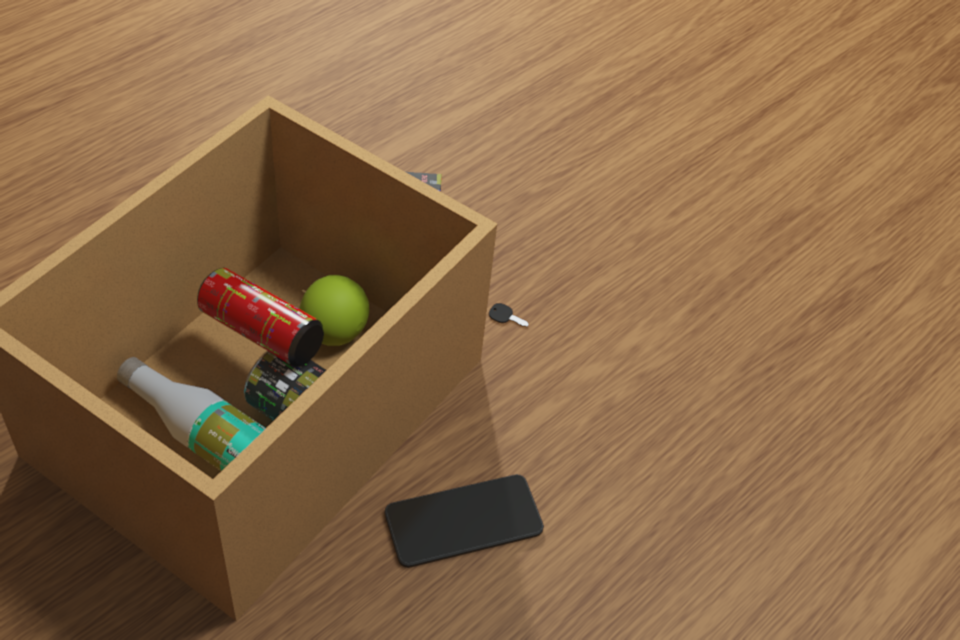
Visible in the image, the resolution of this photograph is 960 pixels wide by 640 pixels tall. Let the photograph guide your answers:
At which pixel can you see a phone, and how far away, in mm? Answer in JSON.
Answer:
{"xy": [463, 520], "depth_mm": 1208}

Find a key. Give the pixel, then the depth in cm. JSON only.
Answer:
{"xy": [504, 314], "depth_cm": 139.3}

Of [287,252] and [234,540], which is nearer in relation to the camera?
[234,540]

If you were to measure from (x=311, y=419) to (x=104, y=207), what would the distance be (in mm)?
566

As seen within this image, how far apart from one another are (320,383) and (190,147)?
0.613m

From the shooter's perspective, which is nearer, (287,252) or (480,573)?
(480,573)

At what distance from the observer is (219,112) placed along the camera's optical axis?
5.197 ft

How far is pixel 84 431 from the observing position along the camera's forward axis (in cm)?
105.0

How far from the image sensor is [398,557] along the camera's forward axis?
117.8cm

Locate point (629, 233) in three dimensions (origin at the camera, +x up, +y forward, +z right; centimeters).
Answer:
(10.8, 149.7, 18.7)

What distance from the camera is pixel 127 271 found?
3.948 feet

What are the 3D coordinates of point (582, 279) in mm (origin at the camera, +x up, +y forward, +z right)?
(49, 1441, 123)

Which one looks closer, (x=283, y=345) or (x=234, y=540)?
(x=234, y=540)

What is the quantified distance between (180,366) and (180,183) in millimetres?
218

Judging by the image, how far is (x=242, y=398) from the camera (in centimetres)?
129.0

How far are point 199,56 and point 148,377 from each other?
59.2cm

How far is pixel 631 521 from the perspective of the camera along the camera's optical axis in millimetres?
1231

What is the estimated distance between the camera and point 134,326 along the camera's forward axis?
4.139ft

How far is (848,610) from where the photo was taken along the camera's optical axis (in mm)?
1185
